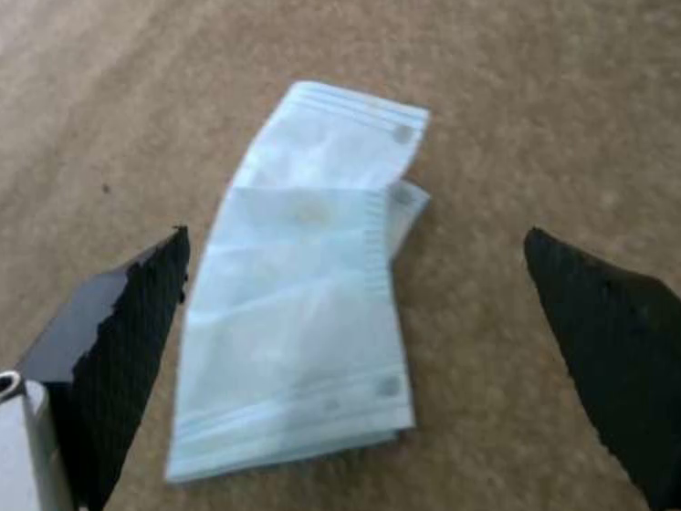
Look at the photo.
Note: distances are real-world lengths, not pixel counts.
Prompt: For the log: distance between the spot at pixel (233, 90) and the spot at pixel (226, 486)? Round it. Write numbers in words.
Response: Eighteen centimetres

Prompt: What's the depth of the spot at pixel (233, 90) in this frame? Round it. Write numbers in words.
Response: Twenty-seven centimetres

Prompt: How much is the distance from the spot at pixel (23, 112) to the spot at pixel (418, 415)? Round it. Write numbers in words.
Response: Thirty-seven centimetres

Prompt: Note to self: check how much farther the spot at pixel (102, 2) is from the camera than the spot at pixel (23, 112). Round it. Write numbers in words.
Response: Six centimetres

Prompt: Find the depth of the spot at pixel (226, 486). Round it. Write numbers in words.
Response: Sixteen centimetres

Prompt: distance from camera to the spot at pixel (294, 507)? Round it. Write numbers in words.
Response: Fifteen centimetres

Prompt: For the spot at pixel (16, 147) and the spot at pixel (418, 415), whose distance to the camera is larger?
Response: The spot at pixel (16, 147)

